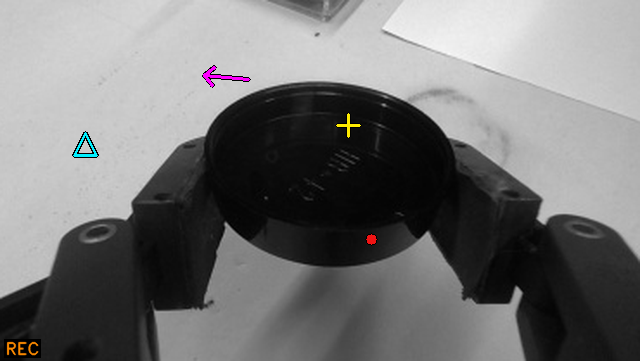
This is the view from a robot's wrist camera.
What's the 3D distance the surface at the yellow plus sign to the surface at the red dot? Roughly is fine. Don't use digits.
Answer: Four centimetres
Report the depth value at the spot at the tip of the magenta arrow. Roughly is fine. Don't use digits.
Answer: Eighteen centimetres
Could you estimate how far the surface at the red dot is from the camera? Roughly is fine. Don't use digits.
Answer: Eight centimetres
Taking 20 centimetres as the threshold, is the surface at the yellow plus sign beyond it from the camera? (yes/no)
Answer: No
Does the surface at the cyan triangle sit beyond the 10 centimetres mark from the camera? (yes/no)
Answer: Yes
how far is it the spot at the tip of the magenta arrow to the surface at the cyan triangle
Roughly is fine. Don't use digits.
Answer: Six centimetres
